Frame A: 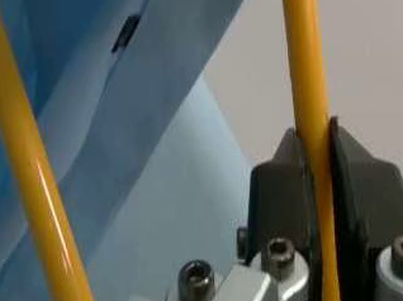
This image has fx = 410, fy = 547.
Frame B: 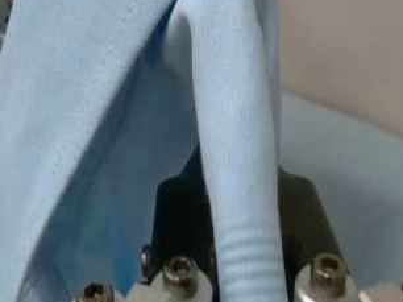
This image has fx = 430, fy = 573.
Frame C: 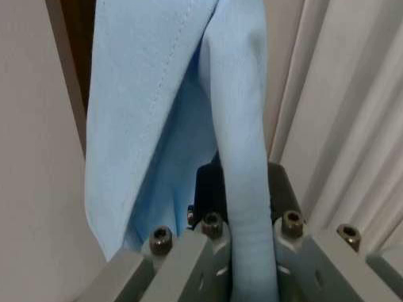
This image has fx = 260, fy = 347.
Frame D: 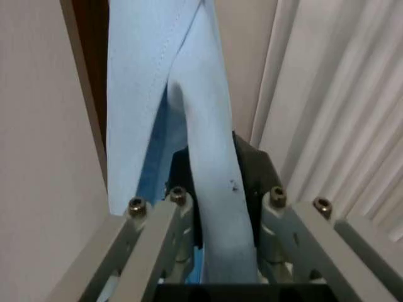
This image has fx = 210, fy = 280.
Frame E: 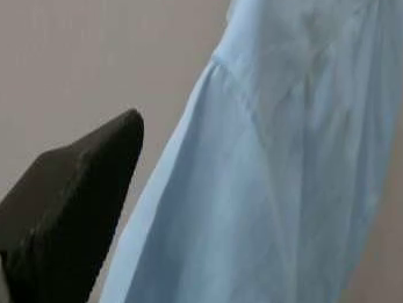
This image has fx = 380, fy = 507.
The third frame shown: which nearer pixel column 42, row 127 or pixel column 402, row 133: pixel column 42, row 127
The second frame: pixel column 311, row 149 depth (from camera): 76.3 cm
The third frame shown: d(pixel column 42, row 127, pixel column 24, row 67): 5.6 cm
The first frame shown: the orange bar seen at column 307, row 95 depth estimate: 12.4 cm
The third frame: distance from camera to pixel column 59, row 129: 32.7 cm
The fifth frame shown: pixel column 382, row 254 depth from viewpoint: 67.6 cm
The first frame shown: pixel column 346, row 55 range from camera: 56.6 cm
